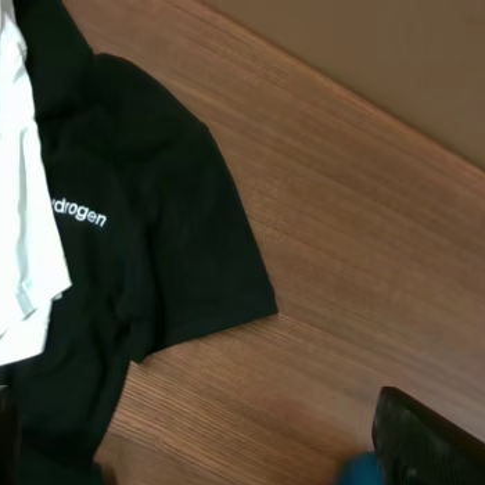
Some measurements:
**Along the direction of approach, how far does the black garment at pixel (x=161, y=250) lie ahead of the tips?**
258 millimetres.

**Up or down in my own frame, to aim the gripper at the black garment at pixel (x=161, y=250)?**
Down.

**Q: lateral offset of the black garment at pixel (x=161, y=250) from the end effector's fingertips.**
Left 32 millimetres.

